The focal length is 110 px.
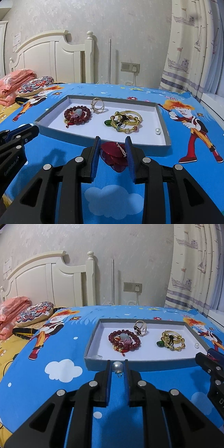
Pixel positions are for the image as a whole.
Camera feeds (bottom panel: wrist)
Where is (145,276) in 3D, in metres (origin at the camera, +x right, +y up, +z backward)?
(0.306, 0.566, -0.852)

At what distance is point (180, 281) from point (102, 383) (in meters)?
0.82

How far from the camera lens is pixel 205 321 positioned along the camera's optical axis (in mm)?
394

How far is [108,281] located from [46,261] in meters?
0.70

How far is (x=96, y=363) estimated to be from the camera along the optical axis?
18.0 cm

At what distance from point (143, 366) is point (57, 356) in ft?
0.62

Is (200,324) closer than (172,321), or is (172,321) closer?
(172,321)

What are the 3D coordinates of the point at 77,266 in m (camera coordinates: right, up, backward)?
(-0.322, 0.622, -0.773)

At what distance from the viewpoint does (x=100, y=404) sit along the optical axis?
61mm

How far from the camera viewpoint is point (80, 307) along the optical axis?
509 mm

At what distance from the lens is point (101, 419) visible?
115 mm

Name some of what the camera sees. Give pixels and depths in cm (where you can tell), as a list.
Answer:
- blue cartoon cloth (63,373): 18.4 cm
- ring (140,327)
- grey tray (135,364): 17.5 cm
- red bead bracelet (124,342)
- pearl earring (117,367): 11.1 cm
- loose pearl (196,346): 22.9 cm

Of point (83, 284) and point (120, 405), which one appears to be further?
point (83, 284)

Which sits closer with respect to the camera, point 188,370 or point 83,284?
point 188,370

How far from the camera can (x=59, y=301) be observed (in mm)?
964

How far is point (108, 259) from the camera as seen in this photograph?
78.6 centimetres

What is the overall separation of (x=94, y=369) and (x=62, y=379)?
66 mm

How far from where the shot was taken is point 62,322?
378 millimetres
